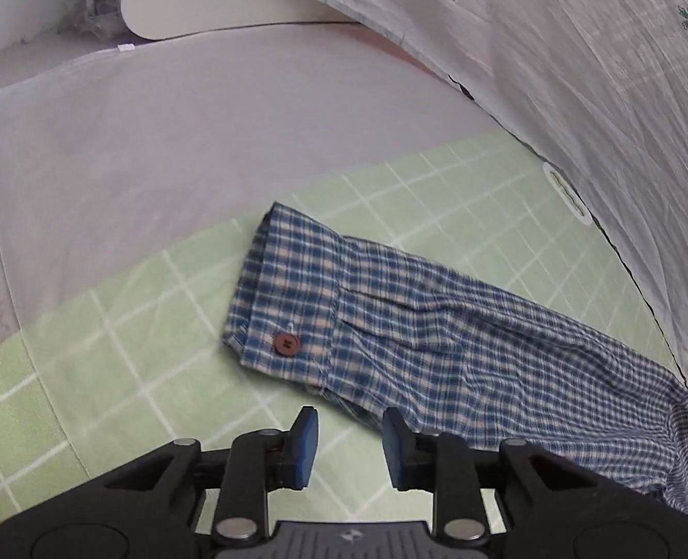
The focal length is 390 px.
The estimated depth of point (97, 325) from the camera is 168 mm.
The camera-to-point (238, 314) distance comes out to 200 mm.
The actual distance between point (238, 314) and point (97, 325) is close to 78 mm.
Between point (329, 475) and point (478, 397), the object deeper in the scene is point (478, 397).
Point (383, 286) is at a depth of 235 mm.
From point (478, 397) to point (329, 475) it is 110 mm.
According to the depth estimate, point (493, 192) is 354 mm from the camera.
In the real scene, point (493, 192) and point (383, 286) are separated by 195 mm, point to point.
